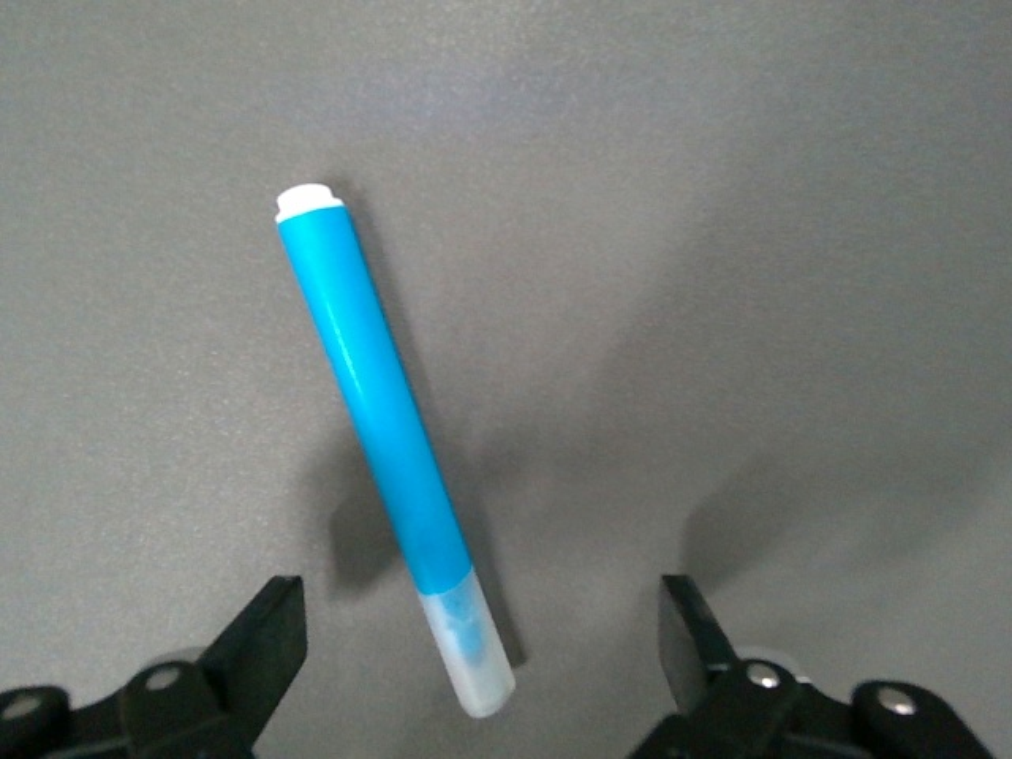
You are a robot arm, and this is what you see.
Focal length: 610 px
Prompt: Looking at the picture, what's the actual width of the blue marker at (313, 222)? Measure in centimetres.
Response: It's about 1.4 centimetres across.

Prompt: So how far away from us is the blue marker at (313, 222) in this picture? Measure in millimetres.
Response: It's about 129 millimetres away.

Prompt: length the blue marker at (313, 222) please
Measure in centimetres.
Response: around 13.3 centimetres

